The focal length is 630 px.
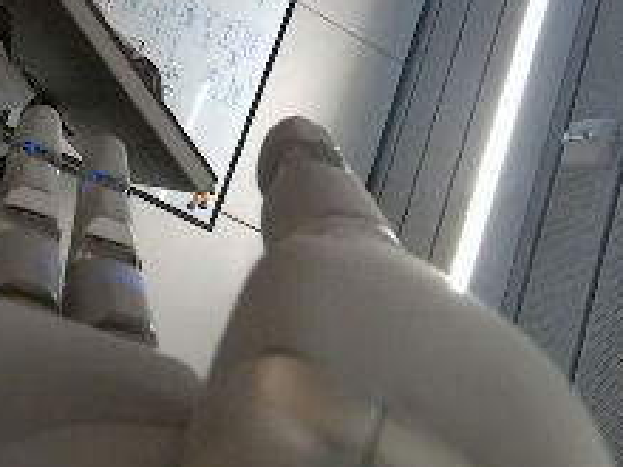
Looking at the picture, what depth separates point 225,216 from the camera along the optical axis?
2.323 meters

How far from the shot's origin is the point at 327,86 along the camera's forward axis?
97.66 inches

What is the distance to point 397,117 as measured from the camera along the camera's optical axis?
8.391 ft

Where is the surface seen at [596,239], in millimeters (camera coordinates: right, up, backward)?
(649, 2, -1754)

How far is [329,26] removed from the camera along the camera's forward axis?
247.2cm

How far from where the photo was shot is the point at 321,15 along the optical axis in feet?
8.049

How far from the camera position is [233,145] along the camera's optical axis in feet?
6.776

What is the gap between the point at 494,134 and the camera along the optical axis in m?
1.923

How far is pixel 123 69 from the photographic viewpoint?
59.6 cm

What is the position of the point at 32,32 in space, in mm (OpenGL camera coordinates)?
(-318, 212, -651)

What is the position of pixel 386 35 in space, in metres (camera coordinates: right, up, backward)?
(0.276, 0.733, -2.580)

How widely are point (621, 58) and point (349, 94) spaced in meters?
0.930

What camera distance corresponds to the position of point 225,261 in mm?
2344
